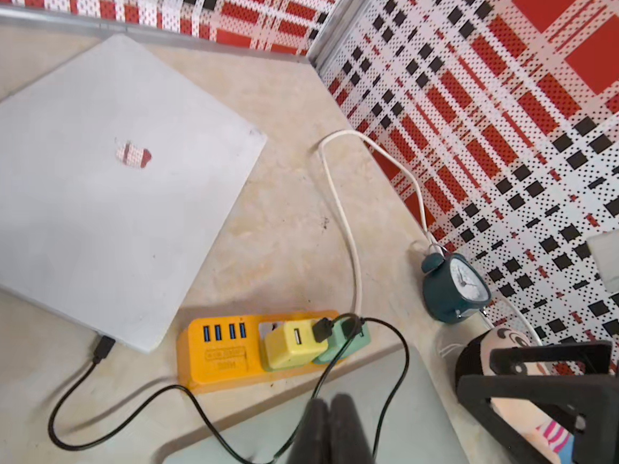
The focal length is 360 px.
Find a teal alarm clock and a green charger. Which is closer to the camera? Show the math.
Teal alarm clock: at (454, 289), depth ≈ 48.6 cm
Green charger: at (337, 331), depth ≈ 30.3 cm
Depths: 30.3 < 48.6
Closer to the camera: green charger
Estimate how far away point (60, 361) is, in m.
0.254
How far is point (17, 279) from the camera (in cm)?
25.5
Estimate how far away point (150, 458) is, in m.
0.254
